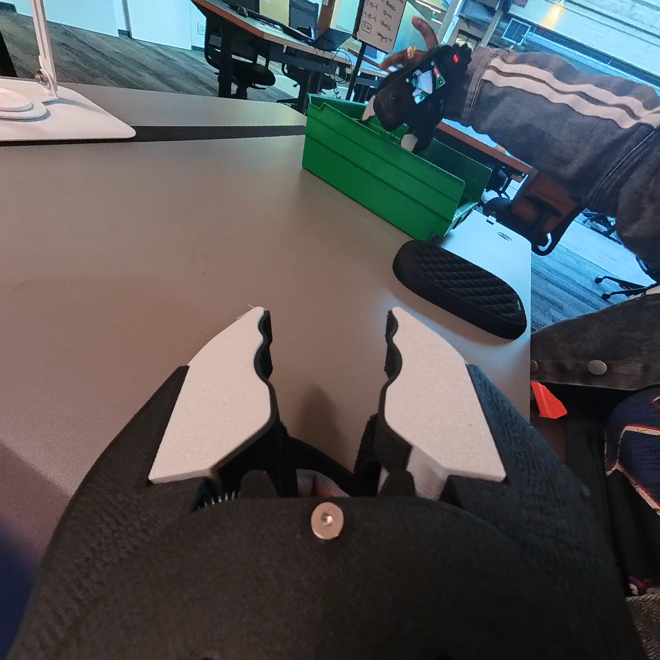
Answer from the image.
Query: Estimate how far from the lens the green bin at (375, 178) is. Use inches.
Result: 16.9
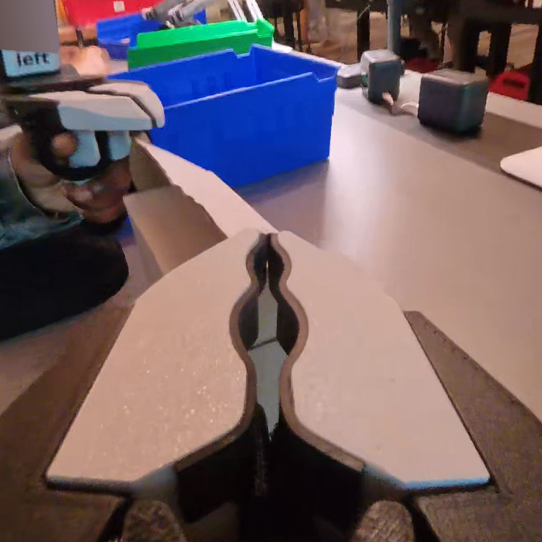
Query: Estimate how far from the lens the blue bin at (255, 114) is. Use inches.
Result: 18.3
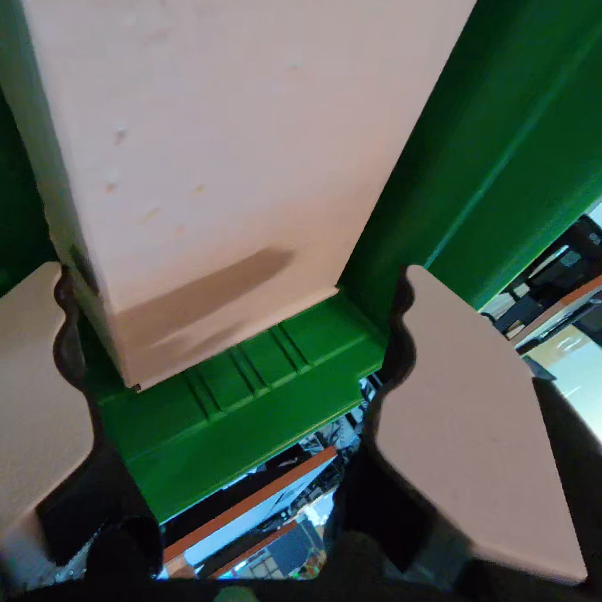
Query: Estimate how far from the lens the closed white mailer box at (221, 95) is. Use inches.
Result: 3.7
